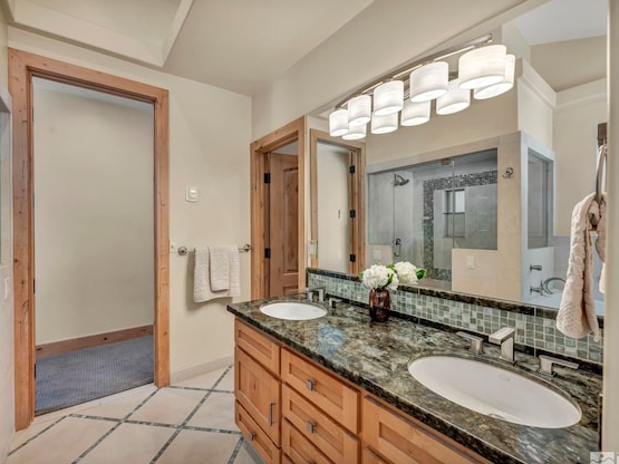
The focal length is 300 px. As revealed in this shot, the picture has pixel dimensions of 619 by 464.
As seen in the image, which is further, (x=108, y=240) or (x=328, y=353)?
(x=108, y=240)

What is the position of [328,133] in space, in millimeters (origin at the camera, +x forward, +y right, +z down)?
(2057, 125, -664)

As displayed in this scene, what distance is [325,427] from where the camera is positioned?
3.63 feet

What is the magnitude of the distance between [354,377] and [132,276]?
318 centimetres

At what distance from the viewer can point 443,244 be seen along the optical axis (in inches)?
55.6

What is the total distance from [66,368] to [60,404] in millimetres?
628

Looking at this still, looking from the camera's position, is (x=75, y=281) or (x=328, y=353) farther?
(x=75, y=281)

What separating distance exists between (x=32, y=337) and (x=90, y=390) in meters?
0.67

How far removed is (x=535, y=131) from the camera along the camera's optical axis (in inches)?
44.4

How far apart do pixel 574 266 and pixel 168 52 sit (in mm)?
2535

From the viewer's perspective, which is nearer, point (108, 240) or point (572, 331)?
point (572, 331)

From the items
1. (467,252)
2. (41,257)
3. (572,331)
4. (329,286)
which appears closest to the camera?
(572,331)

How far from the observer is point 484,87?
125 cm

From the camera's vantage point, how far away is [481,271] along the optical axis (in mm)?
1257

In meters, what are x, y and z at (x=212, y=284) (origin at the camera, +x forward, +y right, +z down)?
(2.55, -0.82, 0.45)

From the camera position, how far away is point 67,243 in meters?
2.96

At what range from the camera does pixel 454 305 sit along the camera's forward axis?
1322 millimetres

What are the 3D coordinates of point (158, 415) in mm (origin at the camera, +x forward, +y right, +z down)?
(2028, -1019, 1240)

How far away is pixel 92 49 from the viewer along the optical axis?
206cm

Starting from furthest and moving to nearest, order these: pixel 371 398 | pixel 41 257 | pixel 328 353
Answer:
pixel 41 257, pixel 328 353, pixel 371 398

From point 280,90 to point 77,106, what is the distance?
6.97ft

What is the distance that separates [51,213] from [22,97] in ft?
4.71

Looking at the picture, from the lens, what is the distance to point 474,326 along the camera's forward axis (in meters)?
1.26
